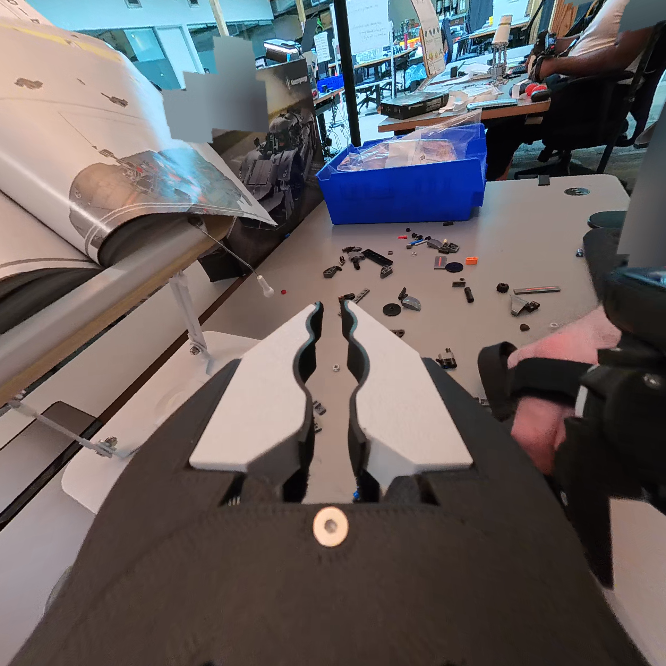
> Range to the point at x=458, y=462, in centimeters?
6.3
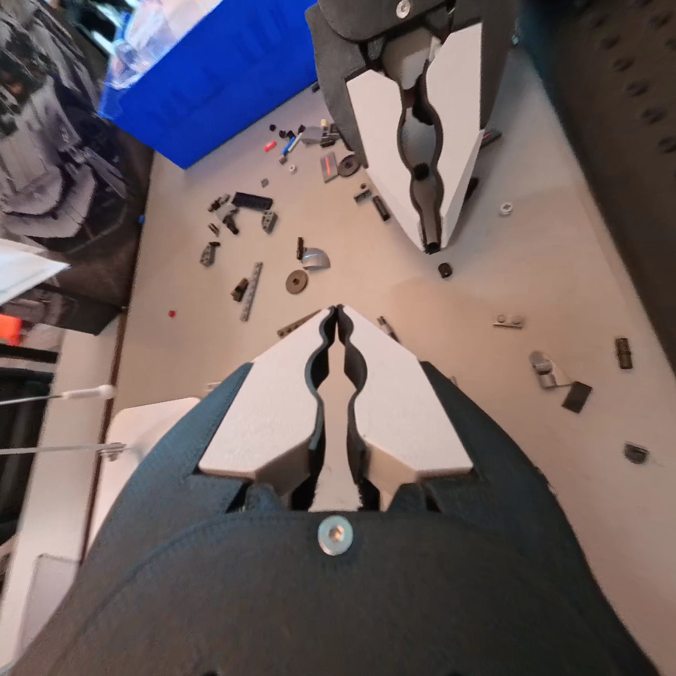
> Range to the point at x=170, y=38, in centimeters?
29.0
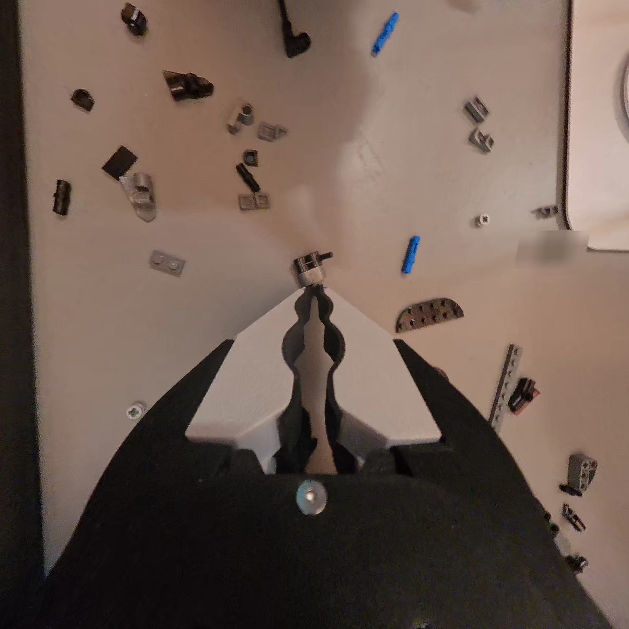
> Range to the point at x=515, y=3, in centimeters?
17.7
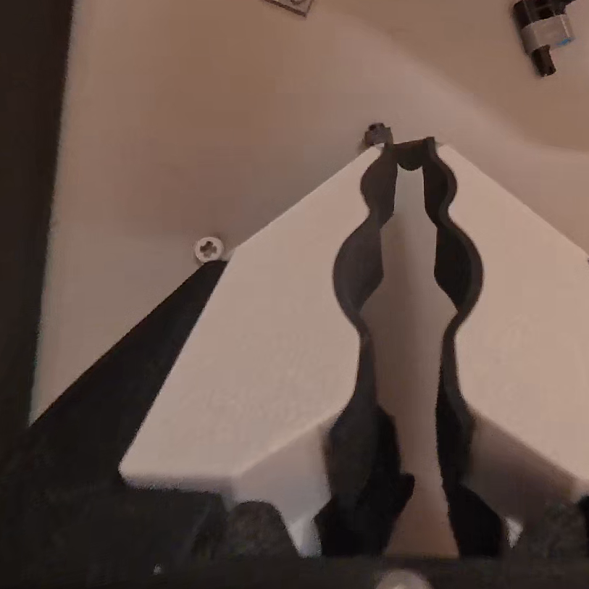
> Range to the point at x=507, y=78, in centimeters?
16.7
